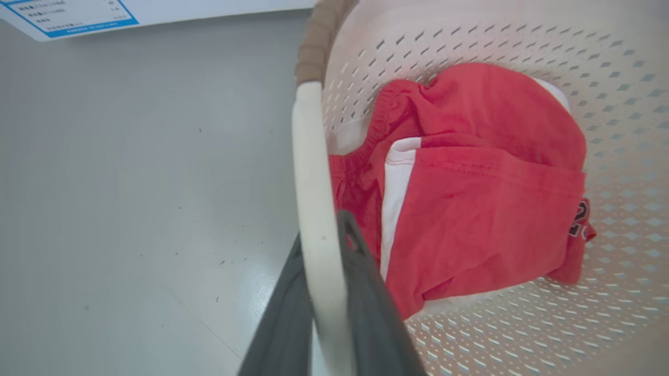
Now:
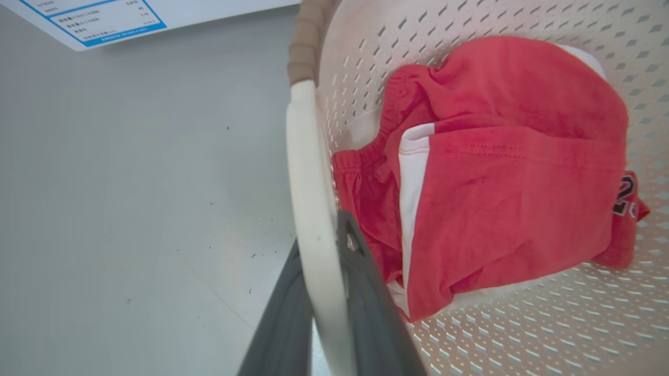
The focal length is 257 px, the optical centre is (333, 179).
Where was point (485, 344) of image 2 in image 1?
[453, 349]
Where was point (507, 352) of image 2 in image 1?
[473, 357]
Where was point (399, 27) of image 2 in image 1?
[396, 43]
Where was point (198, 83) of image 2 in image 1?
[182, 70]
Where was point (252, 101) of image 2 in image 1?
[238, 95]
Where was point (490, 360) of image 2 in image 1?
[458, 364]
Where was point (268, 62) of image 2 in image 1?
[259, 58]
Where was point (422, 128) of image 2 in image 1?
[409, 141]
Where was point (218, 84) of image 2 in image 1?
[204, 73]
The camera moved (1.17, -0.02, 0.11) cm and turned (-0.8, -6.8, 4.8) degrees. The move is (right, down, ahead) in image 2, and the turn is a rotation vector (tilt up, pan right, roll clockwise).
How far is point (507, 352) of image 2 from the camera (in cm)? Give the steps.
Match in image 1: (473, 357)
Lens distortion: too large to triangulate
Depth ≈ 15.6 cm
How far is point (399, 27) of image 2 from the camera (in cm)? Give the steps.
Match in image 1: (396, 43)
Lens distortion: small
Without the rotation = (396, 43) rotated by (0.8, 6.8, -4.8) degrees = (418, 27)
Parallax in x = 418 - 399 = 19 px
Pixels from centre = 418 - 333 = 85 px
Depth = (focal length * move right - pixels from centre * move ahead) / parallax = (257 * 1.17 - 85 * 0.11) / 19 = (300.69 - 9.35) / 19 = 291.34 / 19 = 15.3 cm
